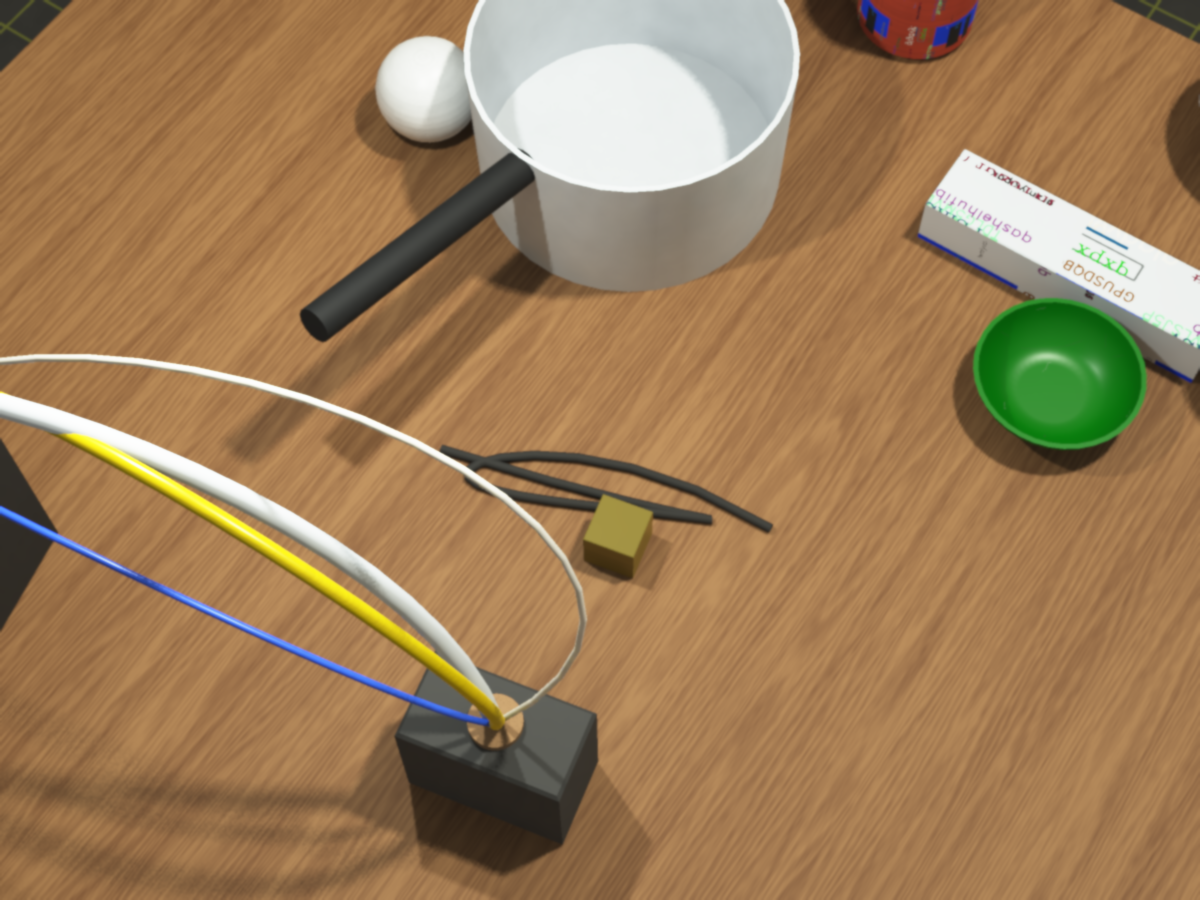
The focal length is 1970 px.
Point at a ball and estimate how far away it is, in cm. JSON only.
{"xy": [424, 89], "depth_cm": 123.4}
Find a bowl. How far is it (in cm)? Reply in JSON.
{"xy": [1059, 373], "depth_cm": 120.3}
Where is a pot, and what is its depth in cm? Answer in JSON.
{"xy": [609, 129], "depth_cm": 128.7}
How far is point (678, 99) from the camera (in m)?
1.298
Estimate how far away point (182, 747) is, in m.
1.104
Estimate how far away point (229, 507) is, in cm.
117.1
